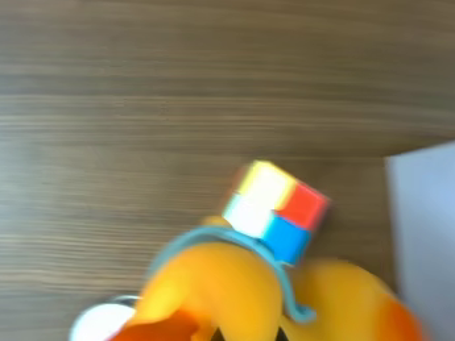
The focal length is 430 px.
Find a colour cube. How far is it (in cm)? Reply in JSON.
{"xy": [274, 208], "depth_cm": 26.8}
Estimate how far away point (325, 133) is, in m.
0.33
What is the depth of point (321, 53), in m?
0.33
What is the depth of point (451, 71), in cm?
35.3
